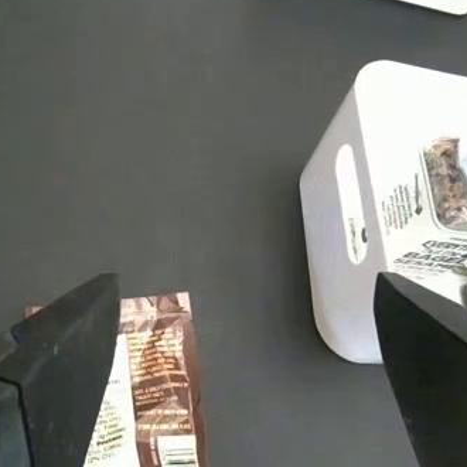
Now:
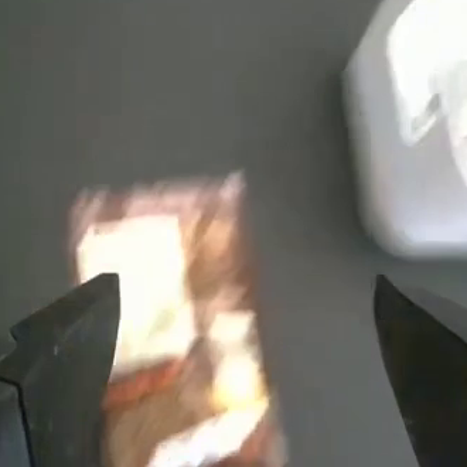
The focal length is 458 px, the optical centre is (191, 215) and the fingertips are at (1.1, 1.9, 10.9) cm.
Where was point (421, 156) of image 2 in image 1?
[361, 275]
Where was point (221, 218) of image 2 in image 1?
[176, 326]
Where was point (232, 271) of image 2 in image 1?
[185, 379]
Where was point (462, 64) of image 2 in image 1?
[399, 190]
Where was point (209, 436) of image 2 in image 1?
out of view
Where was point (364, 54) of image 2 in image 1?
[315, 167]
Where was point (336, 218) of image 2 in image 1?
[289, 324]
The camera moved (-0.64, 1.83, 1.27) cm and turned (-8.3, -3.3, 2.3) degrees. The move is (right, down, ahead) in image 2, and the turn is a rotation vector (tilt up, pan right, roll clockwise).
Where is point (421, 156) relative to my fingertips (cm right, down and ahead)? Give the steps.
In image 1: (361, 275)
Lens distortion: small
With the camera's turn undone = (361, 275) rotated by (8.3, 3.3, -2.3) degrees = (391, 201)
Shift in y = 201 − 156 = 45 px
Pixels from centre = 201 − 215 = -14 px
Depth = (focal length × move down − pixels from centre × move ahead) ÷ shift = (458 × 1.83 − (-14) × 1.27) ÷ 45 = (838.14 − (-17.78)) ÷ 45 = 855.92 ÷ 45 = 19.0 cm
Right of the camera = (x − centre x) × depth ÷ focal length = (421 − 191) × 19.0 ÷ 458 = 9.5 cm
Down from the camera = (y − centre y) × depth ÷ focal length = (156 − 215) × 19.0 ÷ 458 = -2.4 cm
From the fingertips = (right, down, depth) − fingertips = (9.5, -2.4, 19.0) − (1.1, 1.9, 10.9) = (8.4, -4.3, 8.1) cm
If I closed now, would that point be between the fingertips? no
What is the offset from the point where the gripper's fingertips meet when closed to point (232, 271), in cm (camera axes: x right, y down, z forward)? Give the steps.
In image 1: (185, 379)
Lens distortion: small
With the camera's turn undone = (185, 379) rotated by (8.3, 3.3, -2.3) degrees = (216, 307)
Shift in y = 307 − 271 = 36 px
Pixels from centre = 307 − 215 = 92 px
Depth = (focal length × move down − pixels from centre × move ahead) ÷ shift = (458 × 1.83 − 92 × 1.27) ÷ 36 = (838.14 − 116.84) ÷ 36 = 721.3 ÷ 36 = 20.0 cm
Right of the camera = (x − centre x) × depth ÷ focal length = (232 − 191) × 20.0 ÷ 458 = 1.8 cm
Down from the camera = (y − centre y) × depth ÷ focal length = (271 − 215) × 20.0 ÷ 458 = 2.4 cm
From the fingertips = (right, down, depth) − fingertips = (1.8, 2.4, 20.0) − (1.1, 1.9, 10.9) = (0.7, 0.5, 9.1) cm
If I closed now, would that point be between the fingertips? no
